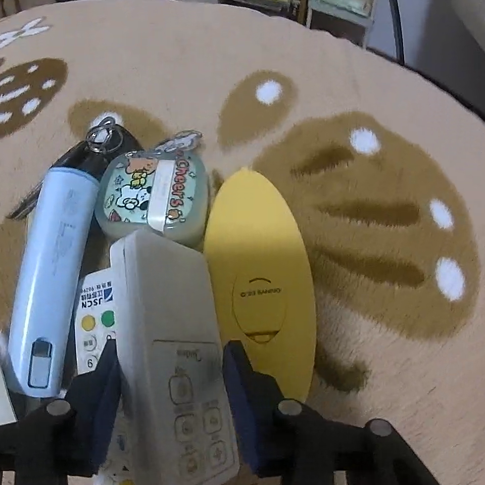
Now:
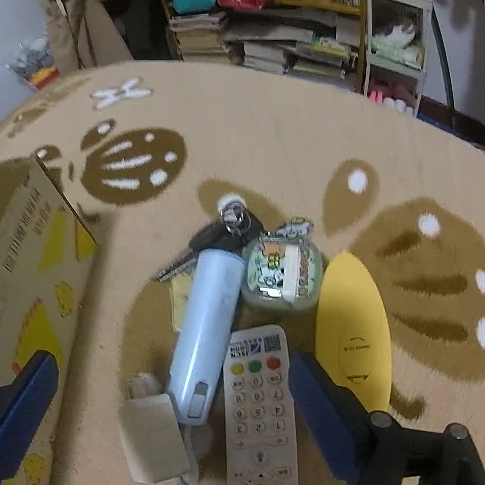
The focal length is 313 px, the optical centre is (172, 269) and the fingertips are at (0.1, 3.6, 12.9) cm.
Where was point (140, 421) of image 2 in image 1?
out of view
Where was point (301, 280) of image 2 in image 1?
[173, 200]
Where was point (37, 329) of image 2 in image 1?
out of view
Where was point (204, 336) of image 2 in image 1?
[41, 279]
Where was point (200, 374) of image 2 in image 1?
[38, 329]
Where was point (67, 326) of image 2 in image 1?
out of view
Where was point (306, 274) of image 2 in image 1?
[182, 192]
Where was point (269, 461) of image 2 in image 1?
[134, 450]
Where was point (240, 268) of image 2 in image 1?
[89, 189]
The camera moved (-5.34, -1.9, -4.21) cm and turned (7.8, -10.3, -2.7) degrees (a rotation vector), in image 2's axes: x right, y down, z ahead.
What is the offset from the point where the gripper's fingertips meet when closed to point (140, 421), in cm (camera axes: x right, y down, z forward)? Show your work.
Same point in image 1: out of view, so can't triangulate
Estimated depth ≈ 15.1 cm
Right of the camera ≈ -1.7 cm
Down from the camera ≈ 8.1 cm
From the fingertips = (right, down, depth) - fingertips = (-1.7, 8.1, 15.1) - (0.1, 3.6, 12.9) = (-1.8, 4.5, 2.2) cm
Between the fingers? no
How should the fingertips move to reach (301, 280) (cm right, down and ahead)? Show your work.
Same point in image 1: (173, 200)
Lens distortion: too large to triangulate
Estimated depth ≈ 18.3 cm
Right of the camera ≈ 8.1 cm
Down from the camera ≈ 0.7 cm
From the fingertips = (right, down, depth) - fingertips = (8.1, 0.7, 18.3) - (0.1, 3.6, 12.9) = (8.0, -2.9, 5.4) cm
Between the fingers? no
